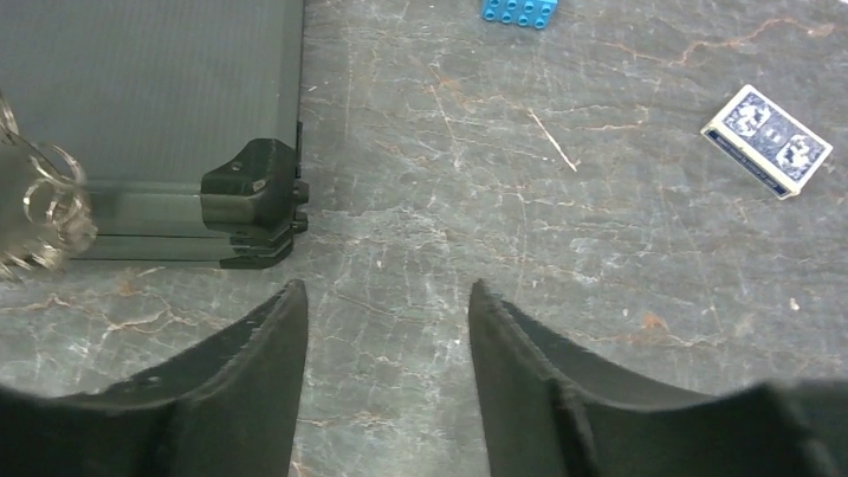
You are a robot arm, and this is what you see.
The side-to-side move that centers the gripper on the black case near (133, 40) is 15.8 centimetres left.
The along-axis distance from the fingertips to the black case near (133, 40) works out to 20.4 centimetres.
